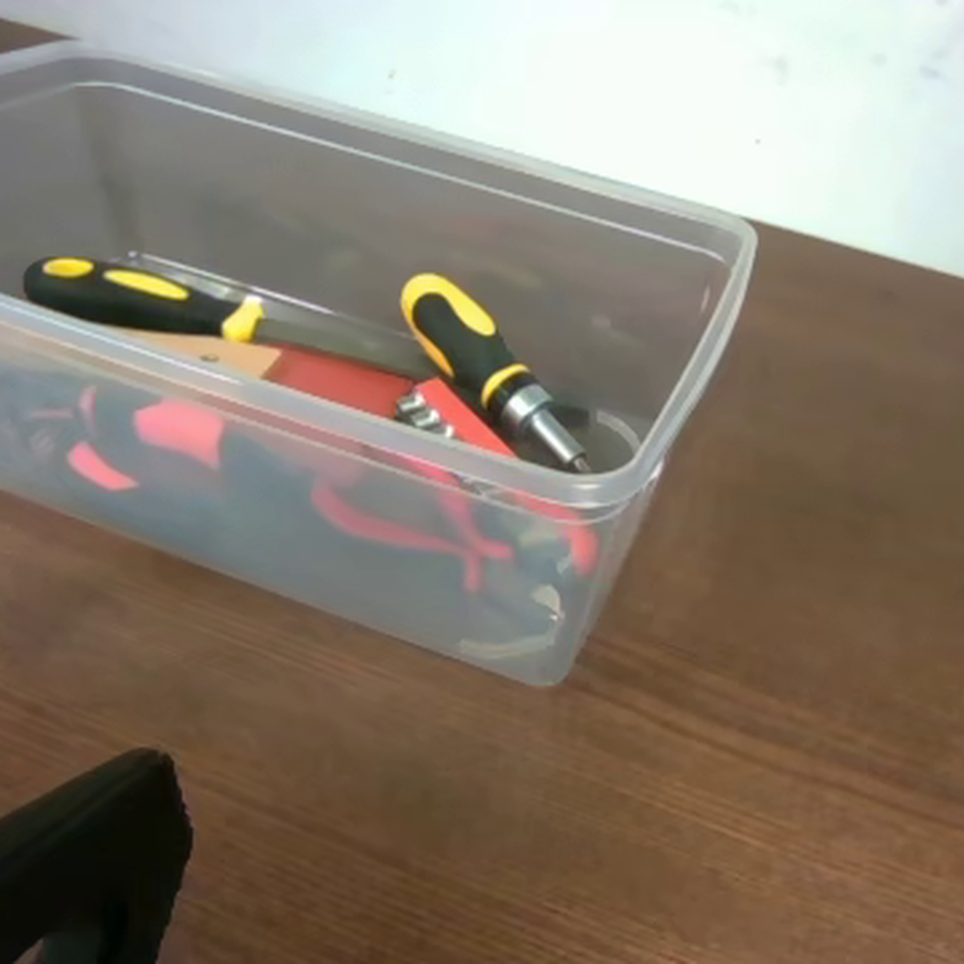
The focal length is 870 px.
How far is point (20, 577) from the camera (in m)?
0.284
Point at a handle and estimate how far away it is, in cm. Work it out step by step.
Pixel: (119, 295)
Edges: (24, 277), (255, 323)
Span in pixels = √((255 - 24)² + (323 - 277)²) = 236 px
Real span ≈ 9.7 cm
Depth = focal length · real span / span in pixels = 870 · 9.7 / 236 = 35.8 cm
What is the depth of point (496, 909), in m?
0.227
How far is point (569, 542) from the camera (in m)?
0.226
